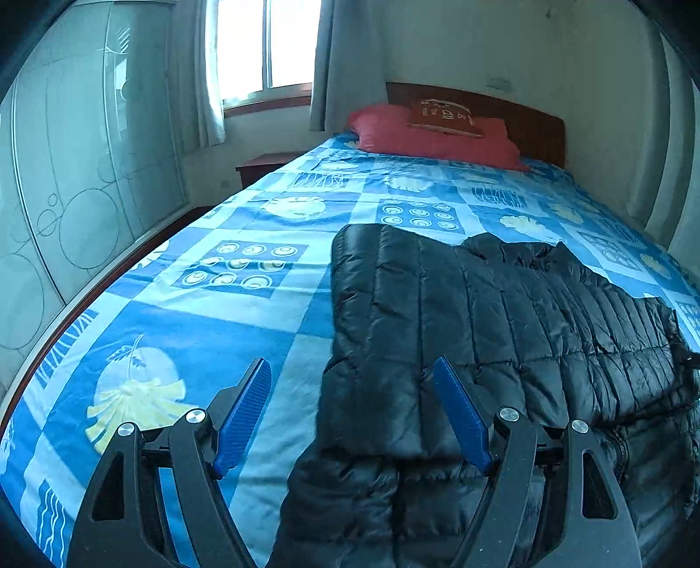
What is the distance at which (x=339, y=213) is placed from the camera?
1.594ft

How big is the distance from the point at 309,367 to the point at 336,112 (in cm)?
153.4

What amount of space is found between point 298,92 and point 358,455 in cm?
192.7

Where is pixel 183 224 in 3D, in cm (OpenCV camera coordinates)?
(-138.1, -55.1, 182.6)

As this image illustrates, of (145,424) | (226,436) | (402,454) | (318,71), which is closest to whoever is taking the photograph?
(226,436)

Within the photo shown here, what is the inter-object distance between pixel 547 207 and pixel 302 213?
0.657 m

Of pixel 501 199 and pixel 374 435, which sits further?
pixel 501 199

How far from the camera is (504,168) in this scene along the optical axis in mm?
961

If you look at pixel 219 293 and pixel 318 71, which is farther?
pixel 318 71

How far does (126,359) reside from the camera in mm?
196

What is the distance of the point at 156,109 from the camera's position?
1229 mm

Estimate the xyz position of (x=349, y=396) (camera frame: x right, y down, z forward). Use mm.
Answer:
(-2, 60, 146)

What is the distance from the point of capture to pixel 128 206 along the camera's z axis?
1.306 m

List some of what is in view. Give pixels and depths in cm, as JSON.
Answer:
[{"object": "bed", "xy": [245, 297], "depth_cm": 28.0}]

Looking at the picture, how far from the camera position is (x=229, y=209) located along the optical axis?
0.524 metres

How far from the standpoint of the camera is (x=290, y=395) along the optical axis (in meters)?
0.189

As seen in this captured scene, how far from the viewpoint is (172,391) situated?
0.179 metres

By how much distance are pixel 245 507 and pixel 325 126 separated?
165.2cm
